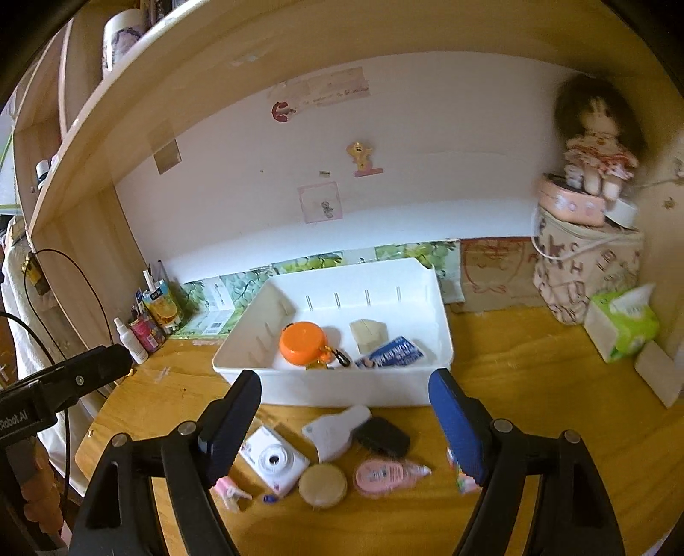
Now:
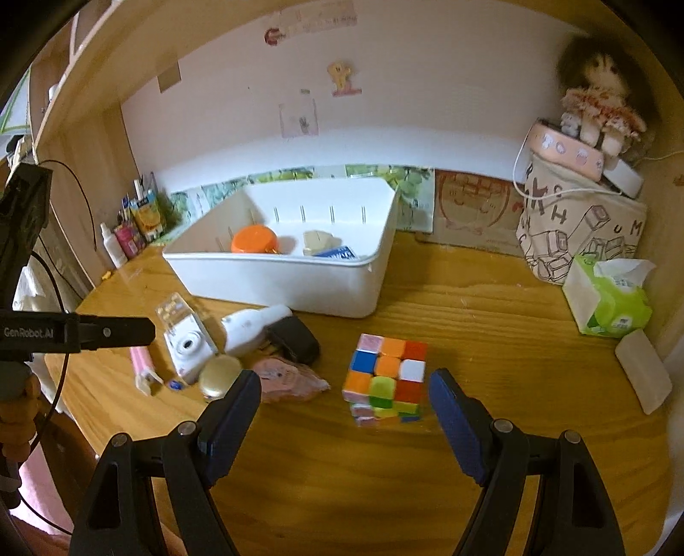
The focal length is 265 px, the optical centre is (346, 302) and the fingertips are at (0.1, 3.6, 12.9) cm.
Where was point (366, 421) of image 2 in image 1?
[471, 491]
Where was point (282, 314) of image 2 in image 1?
[365, 415]
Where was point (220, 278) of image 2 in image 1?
[289, 389]
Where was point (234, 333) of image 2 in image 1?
[321, 442]
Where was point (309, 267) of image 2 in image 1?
[385, 373]
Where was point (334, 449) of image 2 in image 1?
[442, 520]
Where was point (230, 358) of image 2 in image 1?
[326, 466]
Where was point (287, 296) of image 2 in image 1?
[364, 398]
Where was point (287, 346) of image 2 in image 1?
[382, 446]
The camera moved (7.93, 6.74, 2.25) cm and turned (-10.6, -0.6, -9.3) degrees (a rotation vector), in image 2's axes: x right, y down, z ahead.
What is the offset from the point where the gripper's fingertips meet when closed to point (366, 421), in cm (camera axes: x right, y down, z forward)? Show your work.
Same point in image 1: (471, 491)
Lens distortion: too large to triangulate
Estimated depth ≈ 20.0 cm
Right of the camera ≈ 1.6 cm
Down from the camera ≈ 9.7 cm
From the fingertips = (right, down, depth) - fingertips = (1.6, 9.7, 20.0) - (0.1, 3.6, 12.9) = (1.5, 6.1, 7.1) cm
Would closing now pinch that exact spot? no
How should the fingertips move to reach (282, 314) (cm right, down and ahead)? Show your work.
Same point in image 1: (365, 415)
Lens distortion: small
Without the rotation = (365, 415) rotated by (10.6, 0.6, 9.3) degrees = (353, 363)
Disparity in x = 353 - 282 = 71 px
Pixels from centre = 353 - 346 = 7 px
Depth = (focal length * move right - pixels from centre * move ahead) / disparity = (265 * 7.93 - 7 * 2.25) / 71 = (2101.45 - 15.75) / 71 = 2085.7 / 71 = 29.4 cm
Right of the camera = (x - centre x) * depth / focal length = (282 - 346) * 29.4 / 265 = -7.1 cm
Down from the camera = (y - centre y) * depth / focal length = (314 - 302) * 29.4 / 265 = 1.3 cm
From the fingertips = (right, down, depth) - fingertips = (-7.1, 1.3, 29.4) - (0.1, 3.6, 12.9) = (-7.2, -2.3, 16.5) cm
Would closing now pinch that exact spot? no
